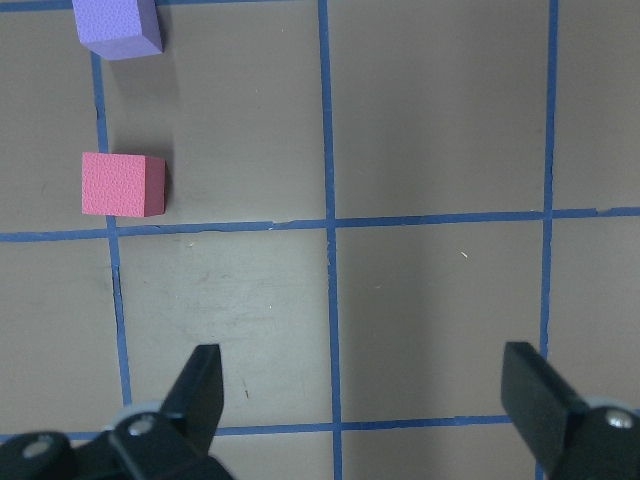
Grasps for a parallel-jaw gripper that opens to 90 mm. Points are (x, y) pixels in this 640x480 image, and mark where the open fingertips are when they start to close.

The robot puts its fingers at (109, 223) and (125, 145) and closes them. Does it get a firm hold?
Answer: Yes

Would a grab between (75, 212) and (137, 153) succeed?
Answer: No

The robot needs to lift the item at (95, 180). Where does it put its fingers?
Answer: [[126, 222], [136, 146]]

